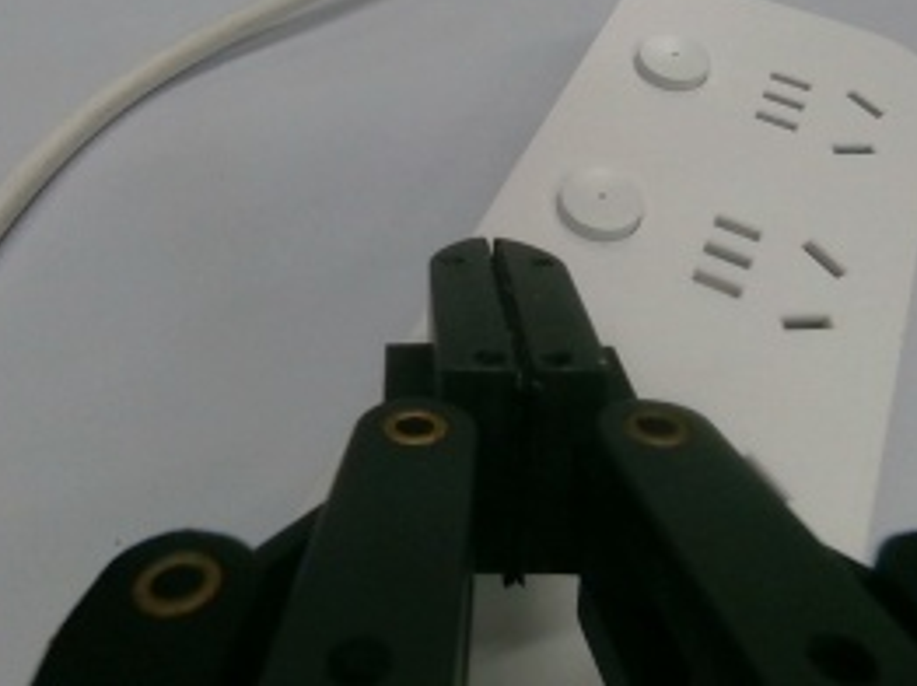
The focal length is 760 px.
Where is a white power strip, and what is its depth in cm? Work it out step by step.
Position in the image: (719, 180)
Endpoints: (561, 102), (904, 320)
Apparent size = sqrt((904 - 561)^2 + (320 - 102)^2) = 406 px
Physical size: about 6.8 cm
Distance = focal length * physical size / apparent size = 760 * 6.8 / 406 = 12.7 cm
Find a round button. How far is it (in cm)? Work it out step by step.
Position in the image: (600, 201)
Endpoints: (558, 204), (642, 204)
Apparent size = 642 - 558 = 84 px
Physical size: about 1.4 cm
Distance = focal length * physical size / apparent size = 760 * 1.4 / 84 = 12.7 cm
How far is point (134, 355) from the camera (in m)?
0.146
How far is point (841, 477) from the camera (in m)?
0.102
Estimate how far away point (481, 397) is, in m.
0.078
